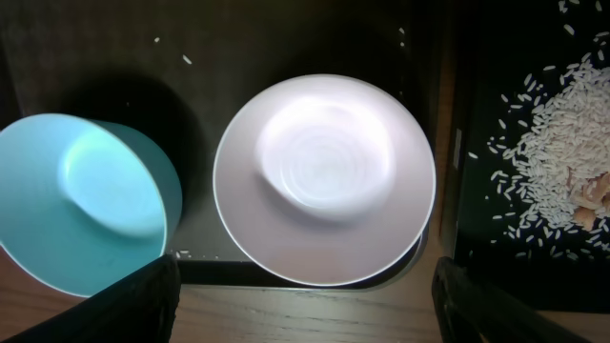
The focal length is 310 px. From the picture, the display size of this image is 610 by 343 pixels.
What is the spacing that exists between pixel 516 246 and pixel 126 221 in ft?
0.932

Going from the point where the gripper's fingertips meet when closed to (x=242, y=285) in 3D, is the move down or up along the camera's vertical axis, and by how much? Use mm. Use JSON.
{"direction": "down", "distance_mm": 51}

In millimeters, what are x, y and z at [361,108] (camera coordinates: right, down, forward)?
(36, -37, 186)

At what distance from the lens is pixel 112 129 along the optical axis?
0.181 m

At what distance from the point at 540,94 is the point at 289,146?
0.158 meters

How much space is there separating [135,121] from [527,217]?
0.276 meters

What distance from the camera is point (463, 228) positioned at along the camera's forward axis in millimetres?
213

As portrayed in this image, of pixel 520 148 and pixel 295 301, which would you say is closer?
pixel 520 148

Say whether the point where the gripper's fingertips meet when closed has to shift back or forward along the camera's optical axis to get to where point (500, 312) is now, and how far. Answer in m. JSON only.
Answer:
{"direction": "back", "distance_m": 0.029}

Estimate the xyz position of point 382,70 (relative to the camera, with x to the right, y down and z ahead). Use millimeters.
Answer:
(50, -61, 191)

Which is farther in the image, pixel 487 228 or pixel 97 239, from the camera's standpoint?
pixel 97 239

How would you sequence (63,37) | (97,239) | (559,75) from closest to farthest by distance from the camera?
(559,75), (63,37), (97,239)

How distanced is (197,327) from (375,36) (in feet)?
0.868

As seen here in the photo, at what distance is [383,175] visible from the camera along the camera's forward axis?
20.5cm

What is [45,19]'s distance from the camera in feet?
0.663

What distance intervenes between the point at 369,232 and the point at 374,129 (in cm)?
6.7

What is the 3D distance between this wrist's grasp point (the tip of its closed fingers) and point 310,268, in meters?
0.097

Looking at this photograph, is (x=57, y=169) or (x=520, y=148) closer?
(x=520, y=148)

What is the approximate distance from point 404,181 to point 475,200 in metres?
0.059

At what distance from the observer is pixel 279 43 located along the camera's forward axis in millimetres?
193

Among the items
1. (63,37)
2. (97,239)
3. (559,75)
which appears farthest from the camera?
(97,239)

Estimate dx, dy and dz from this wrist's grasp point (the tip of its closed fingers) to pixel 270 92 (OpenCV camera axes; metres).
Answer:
(-0.016, -0.074, 0.061)

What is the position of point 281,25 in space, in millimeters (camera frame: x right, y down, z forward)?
(-13, -89, 190)

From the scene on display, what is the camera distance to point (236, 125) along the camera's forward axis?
0.536ft

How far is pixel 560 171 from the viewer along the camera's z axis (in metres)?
0.193

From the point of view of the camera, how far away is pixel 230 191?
0.181m

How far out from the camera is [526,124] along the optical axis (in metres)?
0.191
